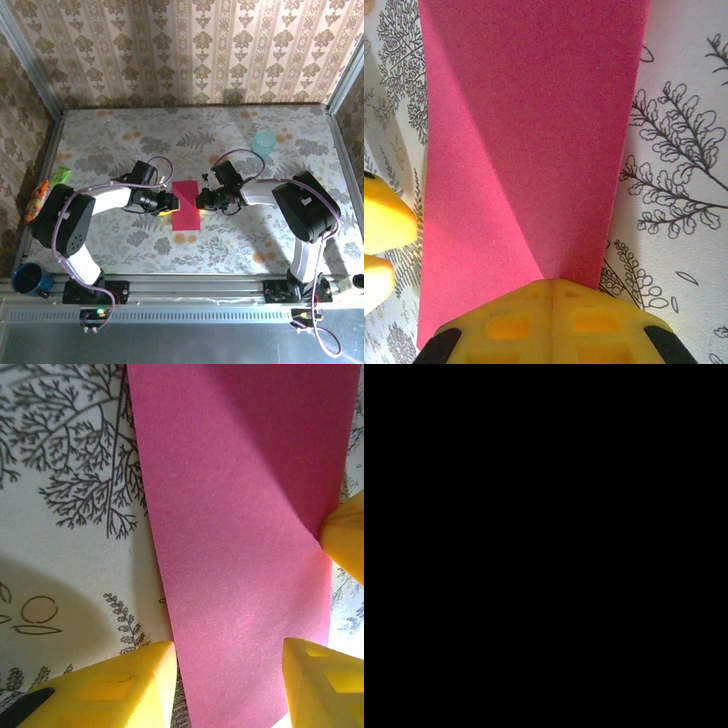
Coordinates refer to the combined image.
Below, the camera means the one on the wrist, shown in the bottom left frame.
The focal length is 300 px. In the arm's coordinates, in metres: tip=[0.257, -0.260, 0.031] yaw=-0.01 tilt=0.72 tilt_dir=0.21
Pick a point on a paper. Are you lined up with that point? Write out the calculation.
Paper: pixel (244, 538)
Going straight down, the gripper lands at: (199, 632)
Offset right in the picture: about 0.021 m
Offset up in the picture: about 0.031 m
Picture right, in the arm's axes = (cos(yaw), sin(yaw)) = (cos(-0.01), sin(-0.01)) = (1.000, -0.010)
Picture up, in the arm's axes = (-sin(yaw), cos(yaw)) = (0.010, 1.000)
Move = offset right * picture right + offset up * picture up = 0.021 * (1.000, -0.010) + 0.031 * (0.010, 1.000) = (0.021, 0.031) m
New position = tip + move = (0.257, -0.260) + (0.021, 0.031) = (0.278, -0.229) m
Length of the move = sqrt(0.021^2 + 0.031^2) = 0.037 m
Lined up (within 0.02 m)? 0.037 >= 0.02, so no
